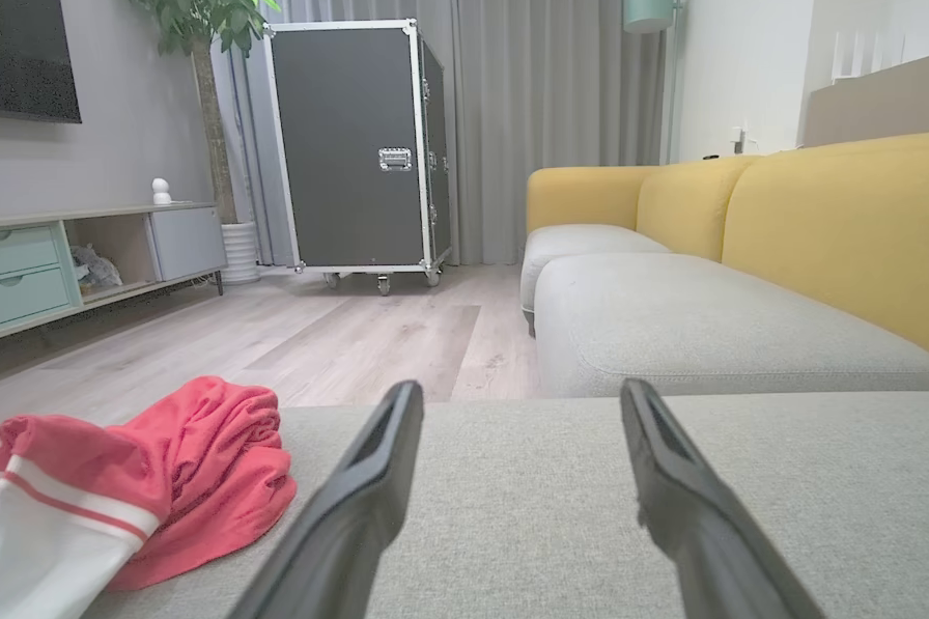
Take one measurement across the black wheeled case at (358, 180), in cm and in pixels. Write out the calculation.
Physical size ≈ 118.1 cm
Endpoints: (352, 21), (363, 274)
Size in the image = sqrt((363 - 352)^2 + (274 - 21)^2) = 253 px
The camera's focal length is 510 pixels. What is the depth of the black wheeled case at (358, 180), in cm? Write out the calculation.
Distance = focal length * physical size / size in the image = 510 * 118.1 / 253 = 238.1 cm
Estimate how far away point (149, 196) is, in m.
2.638
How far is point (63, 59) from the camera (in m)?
2.011
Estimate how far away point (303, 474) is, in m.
0.377
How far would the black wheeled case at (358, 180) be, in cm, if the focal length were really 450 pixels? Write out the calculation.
Distance = focal length * physical size / size in the image = 450 * 118.1 / 253 = 210.1 cm
